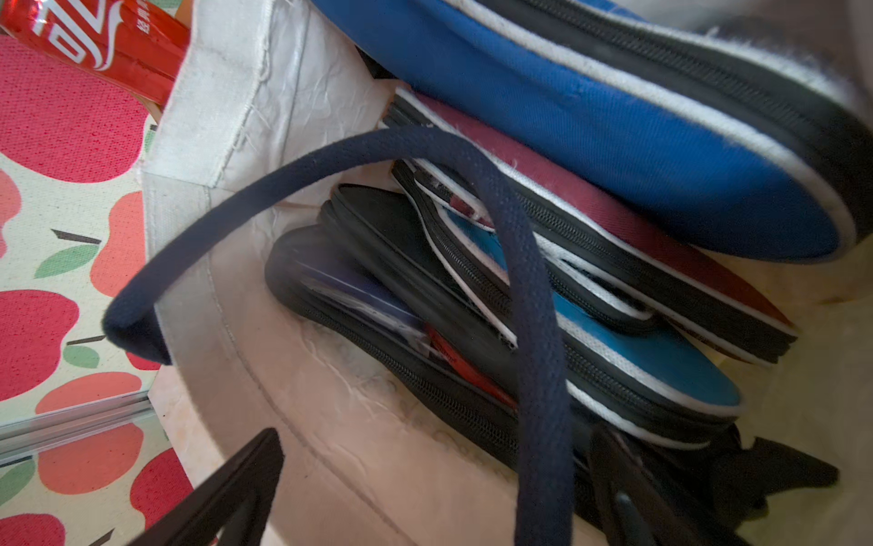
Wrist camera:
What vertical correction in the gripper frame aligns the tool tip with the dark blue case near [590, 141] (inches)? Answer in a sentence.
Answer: The TCP, moving up or down in the gripper frame to center on the dark blue case near [590, 141], needs to go 3.0 inches up.
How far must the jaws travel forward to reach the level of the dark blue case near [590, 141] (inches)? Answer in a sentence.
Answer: The along-axis distance from the fingertips to the dark blue case near [590, 141] works out to 2.1 inches.
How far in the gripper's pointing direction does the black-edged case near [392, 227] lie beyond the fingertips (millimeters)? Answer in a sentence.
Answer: Depth-wise, along the approach, the black-edged case near [392, 227] lies in front of the fingers by 106 millimeters.
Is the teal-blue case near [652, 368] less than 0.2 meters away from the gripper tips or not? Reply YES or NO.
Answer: YES
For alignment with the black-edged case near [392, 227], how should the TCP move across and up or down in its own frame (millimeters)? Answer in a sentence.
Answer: In the gripper's own frame, pointing the fingers straight at the black-edged case near [392, 227] calls for a shift of 23 millimeters left and 27 millimeters up.
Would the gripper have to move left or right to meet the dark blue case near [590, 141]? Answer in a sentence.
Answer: To bring the tool in line with the dark blue case near [590, 141], nudge it right.
